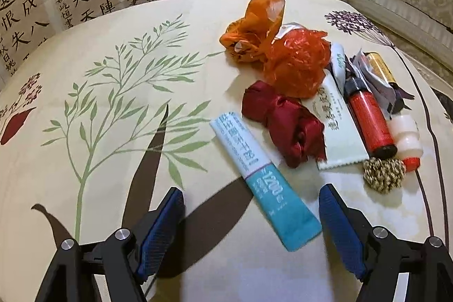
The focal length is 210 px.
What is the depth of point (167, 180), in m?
0.12
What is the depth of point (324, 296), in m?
0.09
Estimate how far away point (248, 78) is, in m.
0.18
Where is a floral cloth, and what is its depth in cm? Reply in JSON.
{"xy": [109, 145], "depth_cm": 13.9}
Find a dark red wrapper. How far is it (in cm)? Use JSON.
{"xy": [285, 124], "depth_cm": 11.7}
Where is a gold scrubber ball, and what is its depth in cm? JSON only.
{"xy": [384, 174], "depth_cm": 11.5}
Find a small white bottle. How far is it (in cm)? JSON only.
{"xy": [406, 138], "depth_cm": 12.2}
